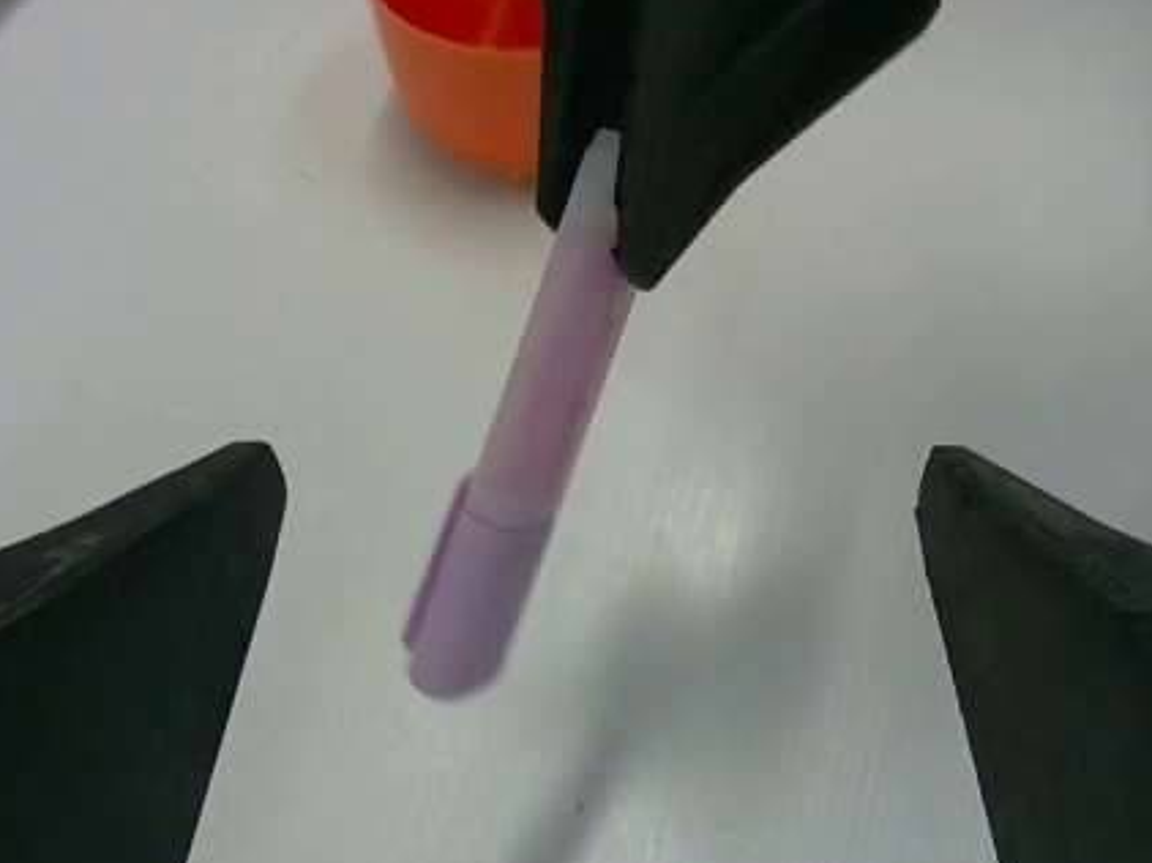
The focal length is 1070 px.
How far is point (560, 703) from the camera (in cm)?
38.1
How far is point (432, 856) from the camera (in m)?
0.353
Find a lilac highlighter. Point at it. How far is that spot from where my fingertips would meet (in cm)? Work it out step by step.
Where the fingertips would meet: at (593, 467), depth: about 14.9 cm
Lilac highlighter: at (503, 512), depth: about 19.8 cm
Ahead = object depth - fingertip depth = 19.8 - 14.9 = 4.9 cm
Right of the fingertips: about -1.9 cm
Down from the fingertips: about 1.4 cm
Distance = sqrt(ahead^2 + right^2 + down^2) = sqrt(4.9^2 + (-1.9)^2 + 1.4^2) = 5.4 cm
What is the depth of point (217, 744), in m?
0.131
